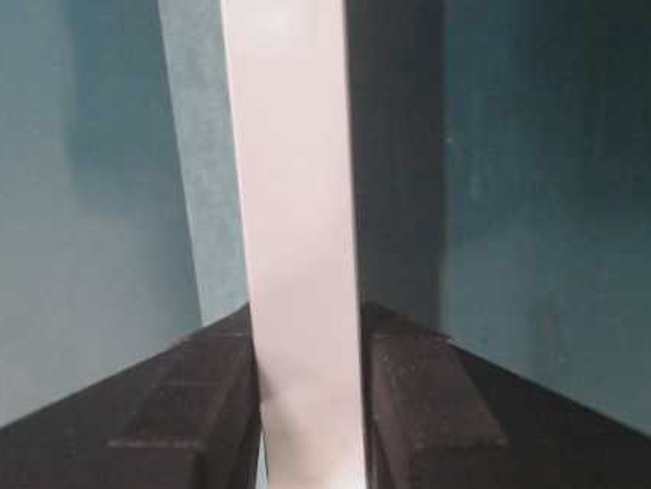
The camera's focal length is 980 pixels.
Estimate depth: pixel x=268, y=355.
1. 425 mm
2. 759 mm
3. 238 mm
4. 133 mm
4
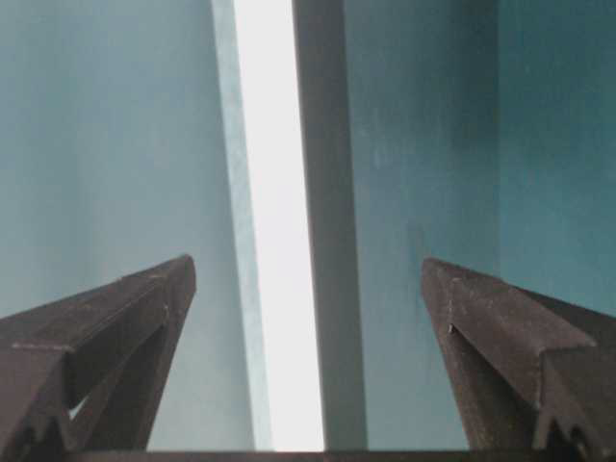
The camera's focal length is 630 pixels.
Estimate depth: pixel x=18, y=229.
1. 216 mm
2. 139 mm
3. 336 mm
1
